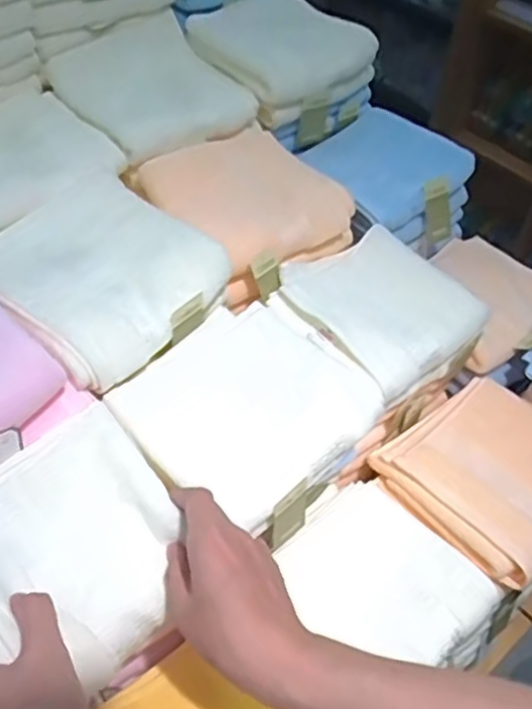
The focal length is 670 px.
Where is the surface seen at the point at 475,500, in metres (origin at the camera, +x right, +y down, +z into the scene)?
(0.204, 0.142, 0.645)

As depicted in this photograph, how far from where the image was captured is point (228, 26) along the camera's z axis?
84.8 cm

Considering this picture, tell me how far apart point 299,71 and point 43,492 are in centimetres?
58.6

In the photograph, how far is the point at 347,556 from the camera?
2.076 ft

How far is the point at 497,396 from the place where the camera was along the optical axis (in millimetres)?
737

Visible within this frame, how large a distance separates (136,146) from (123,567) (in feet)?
1.57

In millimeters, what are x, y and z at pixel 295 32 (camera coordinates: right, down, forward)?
(38, -407, 855)

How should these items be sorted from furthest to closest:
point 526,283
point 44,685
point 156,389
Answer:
point 526,283
point 156,389
point 44,685

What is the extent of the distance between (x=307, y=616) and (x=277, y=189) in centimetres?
43.5

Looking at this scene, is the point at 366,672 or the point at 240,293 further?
the point at 240,293

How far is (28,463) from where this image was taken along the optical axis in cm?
50.6

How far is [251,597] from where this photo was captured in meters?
0.43

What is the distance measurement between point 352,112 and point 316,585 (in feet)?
2.05

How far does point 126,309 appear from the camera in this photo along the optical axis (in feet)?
1.91

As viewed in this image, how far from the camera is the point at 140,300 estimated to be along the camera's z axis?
58.9 centimetres

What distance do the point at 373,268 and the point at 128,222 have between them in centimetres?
26.5

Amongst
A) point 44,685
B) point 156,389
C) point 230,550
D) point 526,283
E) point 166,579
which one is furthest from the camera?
point 526,283

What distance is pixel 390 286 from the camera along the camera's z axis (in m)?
0.71

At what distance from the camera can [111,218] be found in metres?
0.65

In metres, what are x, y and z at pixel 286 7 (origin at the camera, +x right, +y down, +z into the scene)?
(0.027, -0.455, 0.887)

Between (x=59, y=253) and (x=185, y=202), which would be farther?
(x=185, y=202)

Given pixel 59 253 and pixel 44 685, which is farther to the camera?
pixel 59 253

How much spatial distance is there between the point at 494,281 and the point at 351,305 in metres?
0.29
